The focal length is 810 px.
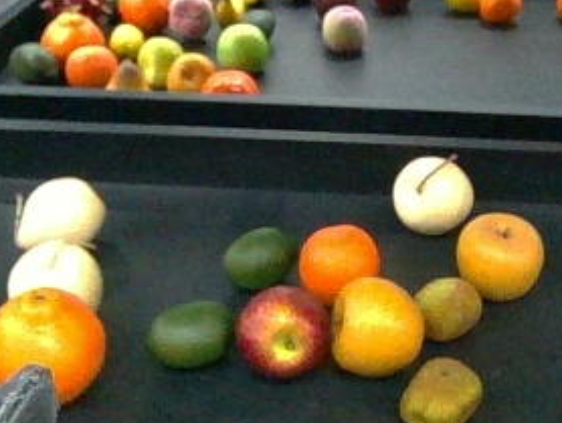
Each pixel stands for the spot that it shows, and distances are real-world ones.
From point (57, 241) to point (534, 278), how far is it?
46.9 cm

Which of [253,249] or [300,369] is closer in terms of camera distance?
[300,369]

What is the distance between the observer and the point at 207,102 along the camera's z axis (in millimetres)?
1078

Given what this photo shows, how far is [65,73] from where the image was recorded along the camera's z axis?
4.136 ft

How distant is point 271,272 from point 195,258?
0.110 metres

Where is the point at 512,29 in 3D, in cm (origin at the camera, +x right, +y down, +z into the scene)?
(43.6, -34.2, 149.0)

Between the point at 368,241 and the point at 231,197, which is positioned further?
the point at 231,197

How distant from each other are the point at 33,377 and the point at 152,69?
118.2 cm

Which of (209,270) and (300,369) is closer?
(300,369)

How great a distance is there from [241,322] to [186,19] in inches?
33.13

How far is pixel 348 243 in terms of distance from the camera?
2.559 feet

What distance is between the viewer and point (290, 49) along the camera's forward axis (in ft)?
4.710

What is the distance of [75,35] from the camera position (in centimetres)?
129.9

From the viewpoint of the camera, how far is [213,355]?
716 millimetres

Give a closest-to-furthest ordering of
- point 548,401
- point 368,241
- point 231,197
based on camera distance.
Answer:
1. point 548,401
2. point 368,241
3. point 231,197

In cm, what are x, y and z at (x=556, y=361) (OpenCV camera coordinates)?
(25.2, 13.7, 72.0)

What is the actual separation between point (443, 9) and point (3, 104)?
904 mm

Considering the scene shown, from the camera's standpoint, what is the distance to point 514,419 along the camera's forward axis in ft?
2.162

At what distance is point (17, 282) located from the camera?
755mm

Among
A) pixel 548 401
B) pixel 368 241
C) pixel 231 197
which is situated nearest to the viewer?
pixel 548 401

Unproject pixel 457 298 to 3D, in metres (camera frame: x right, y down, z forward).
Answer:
(0.166, 0.081, 0.744)

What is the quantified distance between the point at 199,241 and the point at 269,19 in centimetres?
66.4

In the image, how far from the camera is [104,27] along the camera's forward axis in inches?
57.17
